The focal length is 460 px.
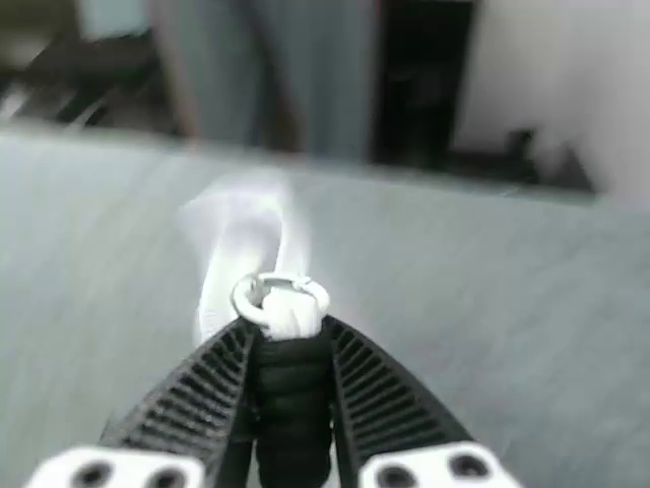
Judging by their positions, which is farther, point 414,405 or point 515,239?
point 515,239

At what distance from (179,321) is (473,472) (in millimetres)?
290

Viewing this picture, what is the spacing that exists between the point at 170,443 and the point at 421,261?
0.996 ft

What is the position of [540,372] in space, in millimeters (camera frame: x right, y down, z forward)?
(147, 89, 308)

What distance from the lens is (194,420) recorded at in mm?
86

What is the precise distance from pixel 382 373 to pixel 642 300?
0.328 m

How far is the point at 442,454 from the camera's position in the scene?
2.96 inches

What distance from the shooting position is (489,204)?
400mm

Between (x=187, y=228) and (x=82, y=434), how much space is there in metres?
0.170

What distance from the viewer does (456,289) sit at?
348 mm

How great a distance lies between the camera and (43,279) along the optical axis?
358 mm

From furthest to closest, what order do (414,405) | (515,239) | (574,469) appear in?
1. (515,239)
2. (574,469)
3. (414,405)

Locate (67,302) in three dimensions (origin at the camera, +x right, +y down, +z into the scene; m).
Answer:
(-0.187, 0.048, 0.344)

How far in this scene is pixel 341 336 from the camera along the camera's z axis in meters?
0.115

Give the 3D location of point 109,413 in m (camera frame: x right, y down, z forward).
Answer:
(-0.134, 0.112, 0.296)

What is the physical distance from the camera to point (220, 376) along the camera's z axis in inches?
3.91

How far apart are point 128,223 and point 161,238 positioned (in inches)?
1.39

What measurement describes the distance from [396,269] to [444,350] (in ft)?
0.235

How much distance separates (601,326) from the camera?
0.327 m

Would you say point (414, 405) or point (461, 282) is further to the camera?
point (461, 282)

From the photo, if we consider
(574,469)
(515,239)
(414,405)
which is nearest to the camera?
(414,405)

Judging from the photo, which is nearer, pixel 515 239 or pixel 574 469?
pixel 574 469

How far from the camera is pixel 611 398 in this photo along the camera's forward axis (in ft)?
0.974
